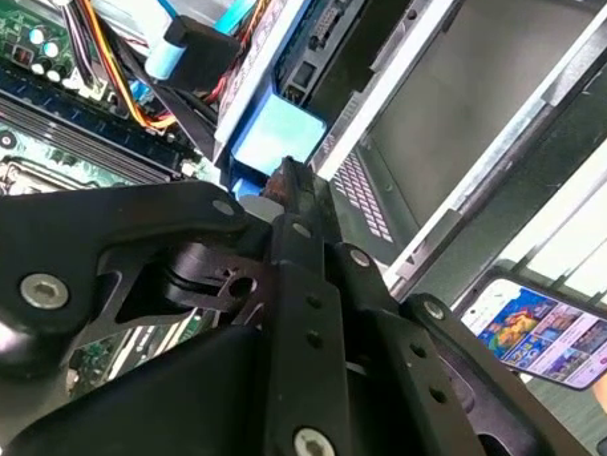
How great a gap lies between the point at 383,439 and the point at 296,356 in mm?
19

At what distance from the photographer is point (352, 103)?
7.07 inches

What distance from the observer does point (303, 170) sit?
0.157m

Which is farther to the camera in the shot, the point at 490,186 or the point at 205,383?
the point at 490,186

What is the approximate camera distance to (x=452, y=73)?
10.61 inches

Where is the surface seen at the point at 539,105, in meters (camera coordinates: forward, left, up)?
(0.171, -0.074, 0.038)

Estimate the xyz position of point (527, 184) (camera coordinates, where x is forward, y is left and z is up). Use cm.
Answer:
(17.7, -7.3, 1.4)

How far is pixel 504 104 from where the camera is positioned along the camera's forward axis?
0.214 m

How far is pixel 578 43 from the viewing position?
6.37 inches

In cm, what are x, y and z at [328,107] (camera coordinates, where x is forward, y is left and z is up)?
(17.9, -0.8, 4.1)

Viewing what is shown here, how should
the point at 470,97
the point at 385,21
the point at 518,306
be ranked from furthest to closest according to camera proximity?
the point at 518,306 > the point at 470,97 > the point at 385,21

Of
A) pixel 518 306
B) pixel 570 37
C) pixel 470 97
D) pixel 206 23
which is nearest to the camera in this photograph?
pixel 570 37

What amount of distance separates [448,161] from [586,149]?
0.235 ft

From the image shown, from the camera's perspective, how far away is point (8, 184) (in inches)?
12.65

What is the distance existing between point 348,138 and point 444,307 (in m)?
0.078

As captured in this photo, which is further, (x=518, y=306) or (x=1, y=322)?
(x=518, y=306)

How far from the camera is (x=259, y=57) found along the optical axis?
7.02 inches

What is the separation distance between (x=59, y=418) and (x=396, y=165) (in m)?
0.247

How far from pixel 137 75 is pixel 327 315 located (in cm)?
20.1

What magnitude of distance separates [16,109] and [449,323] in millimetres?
273

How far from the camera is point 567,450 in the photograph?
9.5cm

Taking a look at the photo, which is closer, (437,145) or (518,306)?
(437,145)

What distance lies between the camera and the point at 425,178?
0.827 ft
